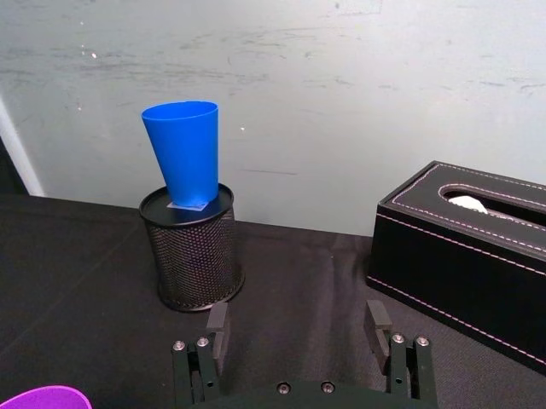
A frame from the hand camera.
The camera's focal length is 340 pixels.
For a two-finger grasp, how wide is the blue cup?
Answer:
5.0 centimeters.
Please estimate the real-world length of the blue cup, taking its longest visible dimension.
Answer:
9.2 centimeters.
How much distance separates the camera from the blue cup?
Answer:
25.5 centimeters.
